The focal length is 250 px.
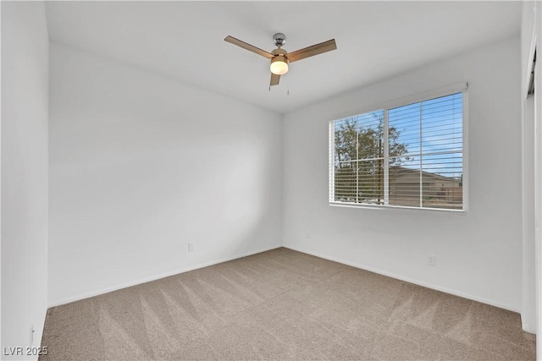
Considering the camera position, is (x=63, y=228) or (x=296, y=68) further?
(x=296, y=68)

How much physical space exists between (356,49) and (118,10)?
7.48 feet

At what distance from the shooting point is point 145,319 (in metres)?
2.34

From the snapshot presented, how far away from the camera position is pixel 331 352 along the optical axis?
6.23 feet

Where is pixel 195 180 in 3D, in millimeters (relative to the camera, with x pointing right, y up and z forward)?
(-1113, 0, 3701)

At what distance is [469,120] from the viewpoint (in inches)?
109

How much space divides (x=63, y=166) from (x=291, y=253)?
3.49m

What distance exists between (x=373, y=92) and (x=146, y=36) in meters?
2.92

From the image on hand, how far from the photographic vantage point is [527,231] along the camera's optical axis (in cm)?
213

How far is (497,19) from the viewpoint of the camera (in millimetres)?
2217

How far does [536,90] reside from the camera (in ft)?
4.26

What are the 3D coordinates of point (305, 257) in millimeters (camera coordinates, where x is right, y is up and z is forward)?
(583, -1309, 4281)

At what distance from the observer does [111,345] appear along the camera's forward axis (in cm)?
199

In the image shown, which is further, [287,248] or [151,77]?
[287,248]

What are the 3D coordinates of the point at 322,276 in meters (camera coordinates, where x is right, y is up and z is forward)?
(0.70, -1.30, 3.44)

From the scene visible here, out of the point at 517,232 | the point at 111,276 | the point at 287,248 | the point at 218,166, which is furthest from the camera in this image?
the point at 287,248

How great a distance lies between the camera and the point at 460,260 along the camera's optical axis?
2.80m

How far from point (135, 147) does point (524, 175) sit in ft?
13.2

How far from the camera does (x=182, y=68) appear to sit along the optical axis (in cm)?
313

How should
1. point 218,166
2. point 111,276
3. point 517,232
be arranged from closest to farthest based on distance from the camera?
point 517,232 < point 111,276 < point 218,166

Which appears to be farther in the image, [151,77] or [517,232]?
[151,77]

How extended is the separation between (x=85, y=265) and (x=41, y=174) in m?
1.24

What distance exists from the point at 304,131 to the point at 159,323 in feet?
11.8
